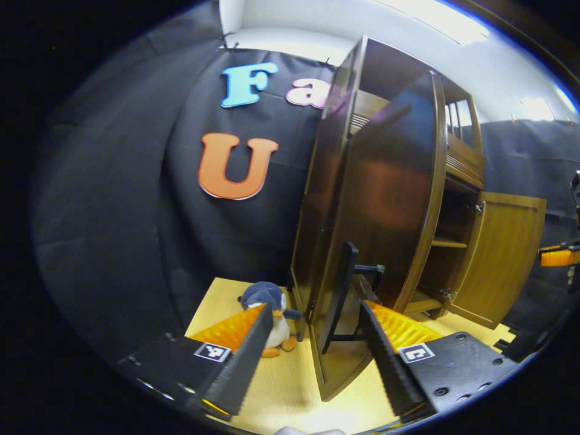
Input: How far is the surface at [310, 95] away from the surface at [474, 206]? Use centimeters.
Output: The actual distance between the surface at [310, 95] and the surface at [474, 206] is close to 84.2cm.
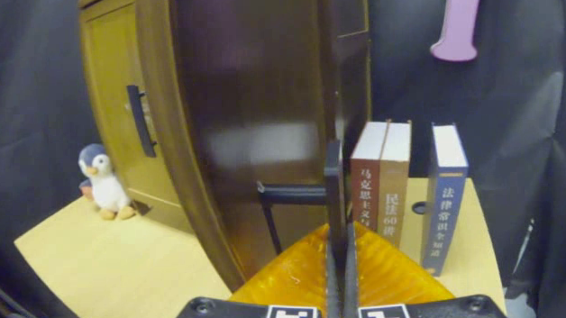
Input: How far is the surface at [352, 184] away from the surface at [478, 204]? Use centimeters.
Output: The actual distance between the surface at [352, 184] and the surface at [478, 204] is close to 41.2cm.
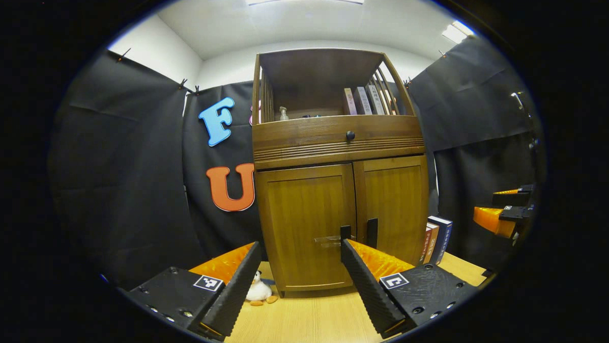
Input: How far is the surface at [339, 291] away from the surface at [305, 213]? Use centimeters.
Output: The actual distance between the surface at [339, 291] and the surface at [305, 213] is close to 41.1cm.
